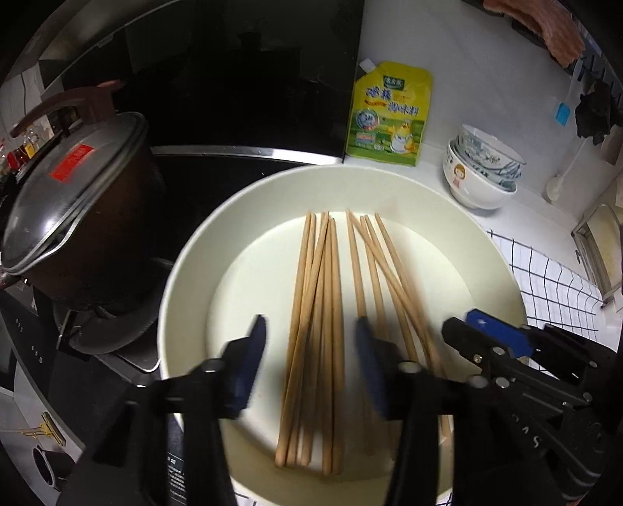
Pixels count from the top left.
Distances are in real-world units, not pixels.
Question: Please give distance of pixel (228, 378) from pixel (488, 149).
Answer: 35.0 cm

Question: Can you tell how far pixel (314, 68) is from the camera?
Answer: Its depth is about 23.3 cm.

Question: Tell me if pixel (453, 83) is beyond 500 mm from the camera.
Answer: Nope.

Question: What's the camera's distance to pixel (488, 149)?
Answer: It's about 22.0 cm away.

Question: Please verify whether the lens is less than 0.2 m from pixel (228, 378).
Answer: Yep.

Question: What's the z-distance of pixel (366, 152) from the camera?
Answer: 36.2 cm from the camera.

